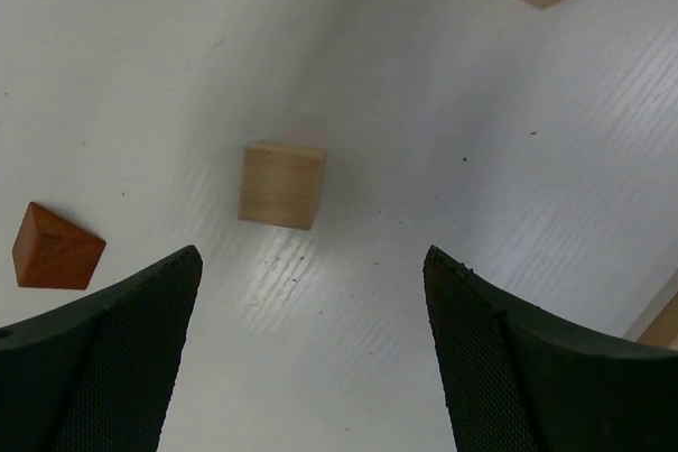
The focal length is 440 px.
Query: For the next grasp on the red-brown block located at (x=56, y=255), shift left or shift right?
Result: left
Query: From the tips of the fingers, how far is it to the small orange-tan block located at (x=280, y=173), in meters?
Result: 0.037
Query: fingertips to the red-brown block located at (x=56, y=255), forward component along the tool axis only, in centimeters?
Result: 2.6
